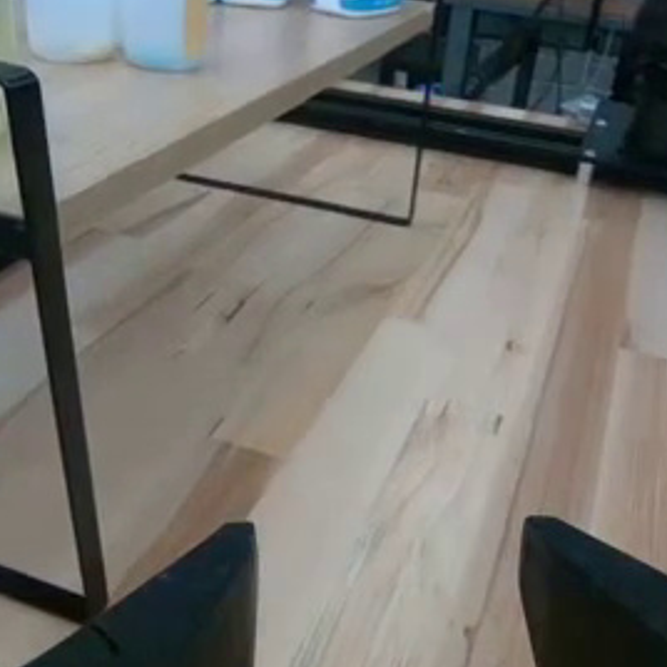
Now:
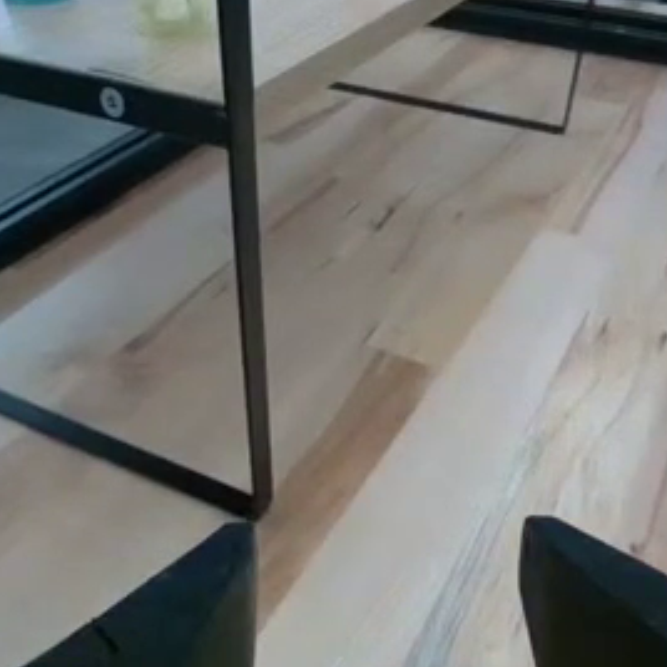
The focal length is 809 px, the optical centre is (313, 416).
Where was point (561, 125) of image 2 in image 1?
[406, 218]
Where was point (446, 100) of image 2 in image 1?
[300, 194]
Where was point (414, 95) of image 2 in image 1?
[269, 189]
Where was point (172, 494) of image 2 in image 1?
[2, 601]
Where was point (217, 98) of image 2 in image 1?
[18, 212]
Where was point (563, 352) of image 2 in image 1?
[404, 437]
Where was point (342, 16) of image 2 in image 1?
[160, 128]
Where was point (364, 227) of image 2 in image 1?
[216, 319]
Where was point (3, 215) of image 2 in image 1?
out of view
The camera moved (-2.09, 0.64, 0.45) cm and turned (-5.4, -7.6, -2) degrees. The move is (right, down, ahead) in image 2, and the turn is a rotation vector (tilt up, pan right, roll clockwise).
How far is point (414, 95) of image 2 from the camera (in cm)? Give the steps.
Same point in image 1: (269, 189)
Lens distortion: small
With the camera's turn undone = (269, 189) rotated by (5.4, 7.6, 2) degrees = (386, 104)
Parallax in x = 386 - 414 = -28 px
Pixels from centre = 386 - 313 = 73 px
Depth = (focal length × move right - pixels from centre × move ahead) / parallax = (809 × (-2.09) - 73 × 0.45) / (-28) = (-1690.81 - 32.85) / (-28) = -1723.66 / (-28) = 61.6 cm
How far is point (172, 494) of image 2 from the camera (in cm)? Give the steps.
Same point in image 1: (2, 601)
Lens distortion: small
With the camera's turn undone = (2, 601) rotated by (5.4, 7.6, 2) degrees = (119, 508)
Parallax in x = 119 - 172 = -53 px
Pixels from centre = 119 - 313 = -194 px
Depth = (focal length × move right - pixels from centre × move ahead) / parallax = (809 × (-2.09) - (-194) × 0.45) / (-53) = (-1690.81 - (-87.3)) / (-53) = -1603.51 / (-53) = 30.3 cm
